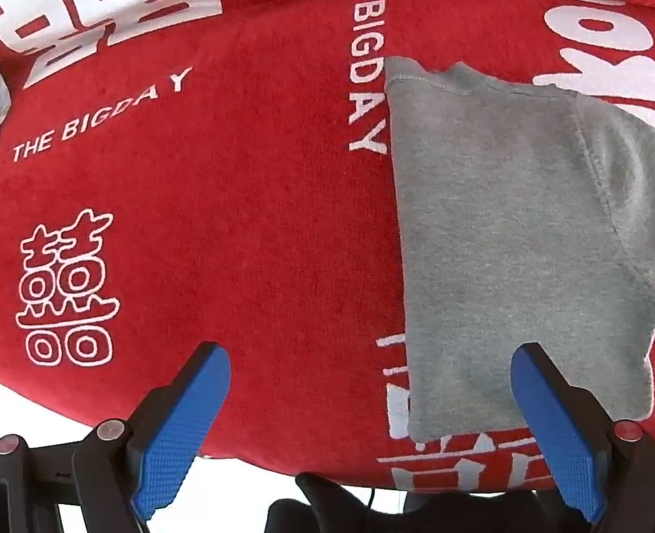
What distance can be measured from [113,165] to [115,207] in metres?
0.048

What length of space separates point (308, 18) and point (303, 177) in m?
0.188

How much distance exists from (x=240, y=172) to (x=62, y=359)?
0.311m

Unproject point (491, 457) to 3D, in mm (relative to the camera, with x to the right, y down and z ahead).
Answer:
(139, 171, 311)

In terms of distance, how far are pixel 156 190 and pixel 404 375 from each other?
11.59 inches

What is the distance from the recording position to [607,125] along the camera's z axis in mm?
256

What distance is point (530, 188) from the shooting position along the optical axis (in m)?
0.263

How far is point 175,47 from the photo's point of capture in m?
0.406

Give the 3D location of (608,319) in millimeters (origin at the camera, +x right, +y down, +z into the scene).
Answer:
(206, 43, 247)

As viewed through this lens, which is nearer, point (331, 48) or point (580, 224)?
point (580, 224)

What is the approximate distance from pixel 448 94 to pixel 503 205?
10.0cm

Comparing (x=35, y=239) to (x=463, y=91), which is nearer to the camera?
(x=463, y=91)

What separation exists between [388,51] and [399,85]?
87 mm

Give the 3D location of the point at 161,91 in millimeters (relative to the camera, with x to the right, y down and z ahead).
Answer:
(-188, -188, 393)

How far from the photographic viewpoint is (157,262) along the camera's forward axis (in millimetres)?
378

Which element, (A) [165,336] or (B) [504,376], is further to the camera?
(A) [165,336]

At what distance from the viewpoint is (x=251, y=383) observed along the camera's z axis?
14.03 inches

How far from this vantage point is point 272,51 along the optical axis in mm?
378

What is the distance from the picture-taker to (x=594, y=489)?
5.9cm

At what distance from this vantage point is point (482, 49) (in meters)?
0.331

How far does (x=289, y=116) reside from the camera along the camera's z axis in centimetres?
36.3
